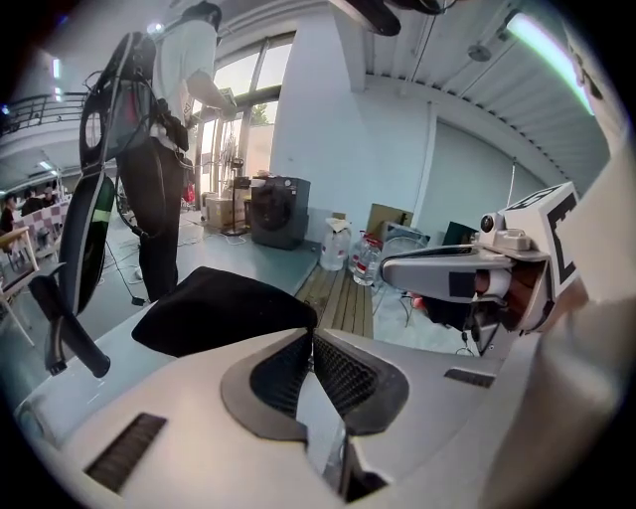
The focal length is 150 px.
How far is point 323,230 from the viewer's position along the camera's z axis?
2235 mm

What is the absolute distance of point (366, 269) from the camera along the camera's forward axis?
163.7 centimetres

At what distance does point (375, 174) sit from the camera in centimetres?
188.7

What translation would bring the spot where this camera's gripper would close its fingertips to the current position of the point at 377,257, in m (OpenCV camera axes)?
(0.669, -0.014, 1.497)

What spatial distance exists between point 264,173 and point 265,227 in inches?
25.19

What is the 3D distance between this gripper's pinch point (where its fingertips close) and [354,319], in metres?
1.231

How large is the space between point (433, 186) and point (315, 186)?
1.774m

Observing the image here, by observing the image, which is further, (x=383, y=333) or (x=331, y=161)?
(x=331, y=161)

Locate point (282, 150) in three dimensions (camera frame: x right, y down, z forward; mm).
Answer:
(-531, -1648, 2081)

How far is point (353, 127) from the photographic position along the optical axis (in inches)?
67.59

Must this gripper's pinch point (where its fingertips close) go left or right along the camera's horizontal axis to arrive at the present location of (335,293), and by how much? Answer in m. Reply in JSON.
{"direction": "right", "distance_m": 0.165}

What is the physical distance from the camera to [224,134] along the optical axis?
249.1 centimetres

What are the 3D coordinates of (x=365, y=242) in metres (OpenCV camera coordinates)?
(0.558, -0.142, 1.669)

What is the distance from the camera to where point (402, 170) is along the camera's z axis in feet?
5.777

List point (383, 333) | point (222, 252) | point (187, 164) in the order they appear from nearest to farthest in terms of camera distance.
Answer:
point (383, 333) < point (222, 252) < point (187, 164)

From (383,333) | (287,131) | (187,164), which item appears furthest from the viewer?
(187,164)

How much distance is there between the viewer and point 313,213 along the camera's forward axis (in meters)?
2.172

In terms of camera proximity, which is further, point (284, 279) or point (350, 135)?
point (350, 135)

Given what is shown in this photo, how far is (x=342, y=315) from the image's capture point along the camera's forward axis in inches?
47.84

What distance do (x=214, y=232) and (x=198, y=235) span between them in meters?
0.250

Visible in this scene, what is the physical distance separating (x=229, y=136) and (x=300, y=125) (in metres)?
1.865

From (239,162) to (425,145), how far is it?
260.9 cm

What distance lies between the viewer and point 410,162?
1.689m

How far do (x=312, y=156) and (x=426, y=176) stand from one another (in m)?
1.668

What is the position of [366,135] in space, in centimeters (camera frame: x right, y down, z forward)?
(69.3, -165.5, 171.8)

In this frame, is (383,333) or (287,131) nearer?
(383,333)

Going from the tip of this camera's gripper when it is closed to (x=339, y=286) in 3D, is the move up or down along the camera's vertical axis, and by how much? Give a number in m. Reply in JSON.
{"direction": "down", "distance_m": 0.263}
